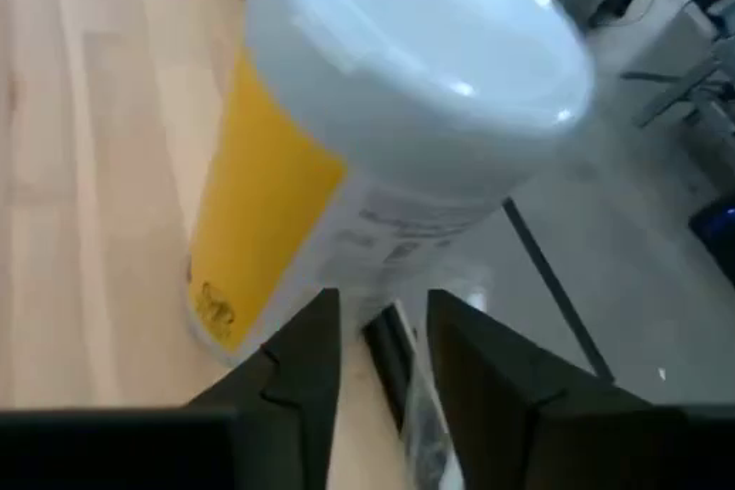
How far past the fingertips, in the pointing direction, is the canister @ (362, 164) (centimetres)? 2 cm
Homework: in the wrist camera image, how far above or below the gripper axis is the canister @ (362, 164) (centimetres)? 3 cm up
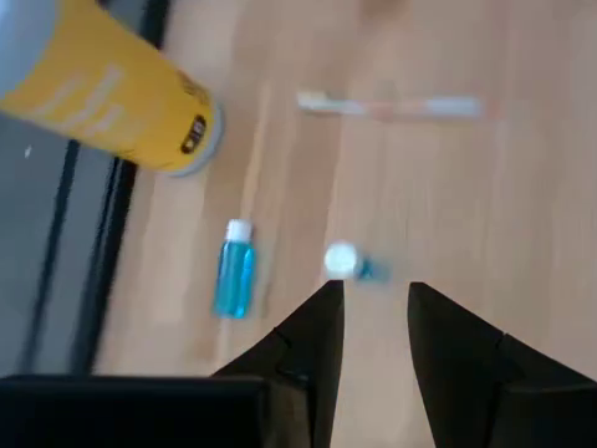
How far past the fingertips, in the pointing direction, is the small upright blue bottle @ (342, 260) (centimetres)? 15 cm
